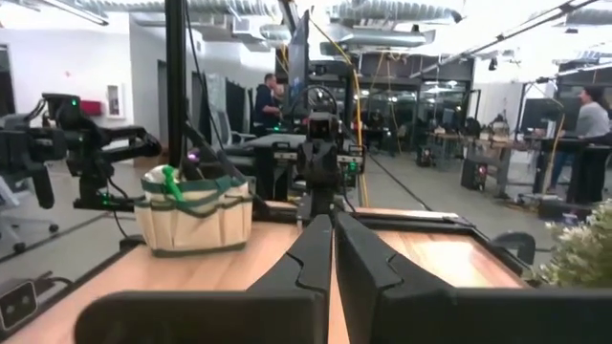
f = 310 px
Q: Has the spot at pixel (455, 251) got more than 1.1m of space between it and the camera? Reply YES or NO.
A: NO
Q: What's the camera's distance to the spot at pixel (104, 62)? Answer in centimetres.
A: Approx. 479.3cm
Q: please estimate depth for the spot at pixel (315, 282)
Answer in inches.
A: Approx. 2.4in
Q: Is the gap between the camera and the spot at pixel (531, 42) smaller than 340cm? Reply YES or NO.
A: NO
